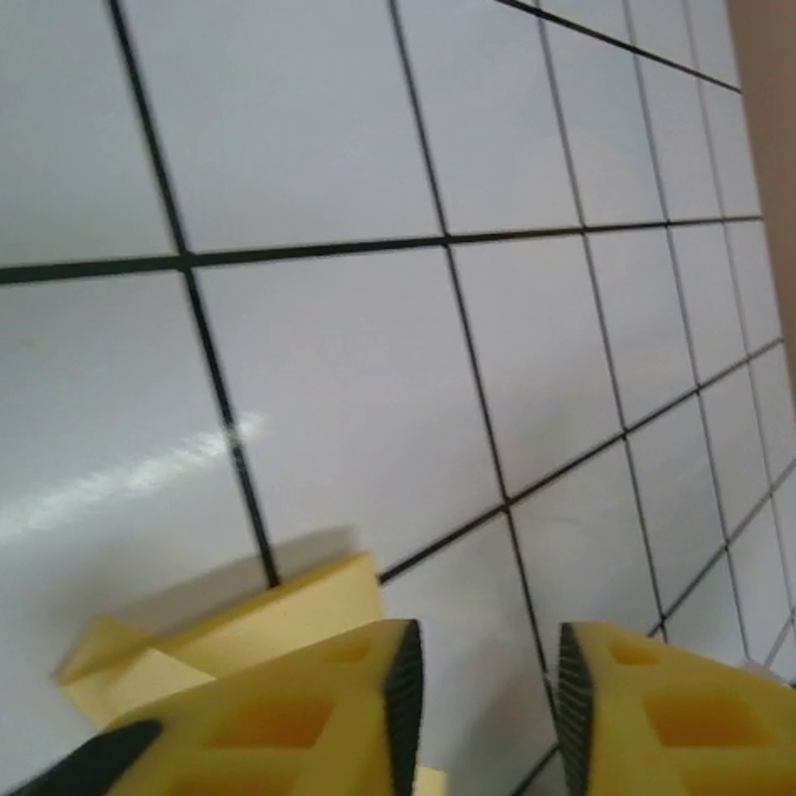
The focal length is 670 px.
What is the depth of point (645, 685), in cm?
7.0
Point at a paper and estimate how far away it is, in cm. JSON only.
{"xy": [224, 631], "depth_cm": 15.8}
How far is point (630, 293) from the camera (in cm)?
34.7
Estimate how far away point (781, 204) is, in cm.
58.0
